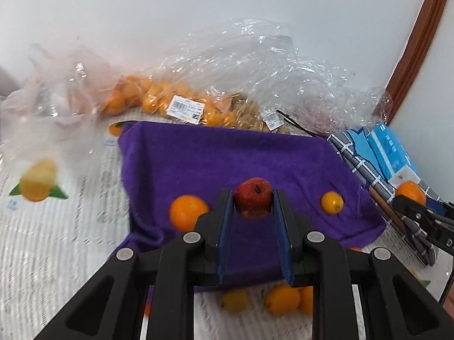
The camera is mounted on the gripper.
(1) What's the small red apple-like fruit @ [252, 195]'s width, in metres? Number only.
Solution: 0.020
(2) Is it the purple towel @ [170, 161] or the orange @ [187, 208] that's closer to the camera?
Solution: orange
